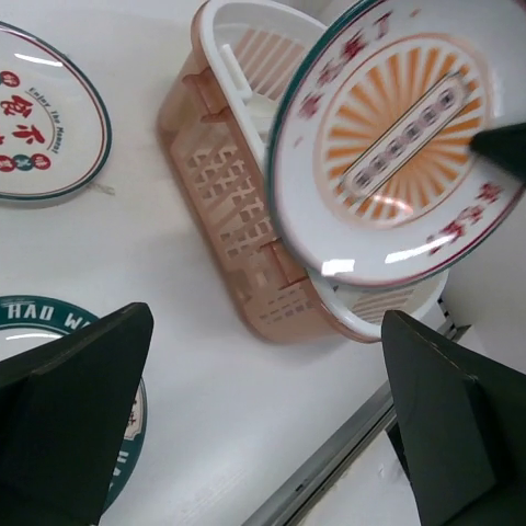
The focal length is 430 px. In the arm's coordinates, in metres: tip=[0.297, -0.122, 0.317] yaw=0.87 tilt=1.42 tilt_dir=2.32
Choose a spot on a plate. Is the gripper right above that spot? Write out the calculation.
Plate: pixel (413, 136)
Going straight down, the gripper lands at: (48, 419)
Offset right in the image ≈ 0.110 m
Offset up in the image ≈ 0.149 m
Image right, in the arm's axes = (cos(yaw), sin(yaw)) = (cos(0.87), sin(0.87)) = (0.645, 0.764)
Image up, in the arm's axes = (-sin(yaw), cos(yaw)) = (-0.764, 0.645)
Move = offset right · image right + offset up · image up = 0.110 · (0.645, 0.764) + 0.149 · (-0.764, 0.645) = (-0.043, 0.180) m
Goal = tip + move = (0.297, -0.122) + (-0.043, 0.180) = (0.254, 0.058) m
Distance to move = √((-0.043)² + 0.180²) = 0.185 m
Lined up (within 0.02 m)? 0.185 ≥ 0.02, so no
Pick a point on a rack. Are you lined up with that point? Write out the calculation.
Rack: pixel (243, 214)
Going straight down, the gripper lands at: (48, 419)
Offset right in the image ≈ 0.116 m
Offset up in the image ≈ 0.204 m
Image right, in the arm's axes = (cos(yaw), sin(yaw)) = (cos(0.87), sin(0.87)) = (0.645, 0.764)
Image up, in the arm's axes = (-sin(yaw), cos(yaw)) = (-0.764, 0.645)
Move = offset right · image right + offset up · image up = 0.116 · (0.645, 0.764) + 0.204 · (-0.764, 0.645) = (-0.081, 0.220) m
Goal = tip + move = (0.297, -0.122) + (-0.081, 0.220) = (0.216, 0.098) m
Distance to move = √((-0.081)² + 0.220²) = 0.234 m
Lined up (within 0.02 m)? 0.234 ≥ 0.02, so no
